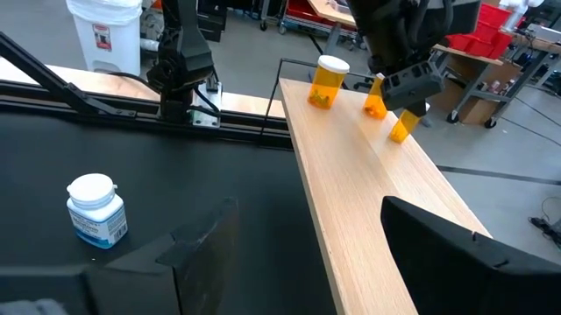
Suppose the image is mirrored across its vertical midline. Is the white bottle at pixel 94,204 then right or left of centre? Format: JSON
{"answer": "right"}
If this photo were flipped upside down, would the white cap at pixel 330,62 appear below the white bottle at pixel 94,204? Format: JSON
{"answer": "yes"}
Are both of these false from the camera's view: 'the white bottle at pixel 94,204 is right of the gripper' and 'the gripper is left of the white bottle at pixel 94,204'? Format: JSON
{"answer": "yes"}
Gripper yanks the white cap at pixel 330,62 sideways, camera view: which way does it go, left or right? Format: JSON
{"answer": "left"}
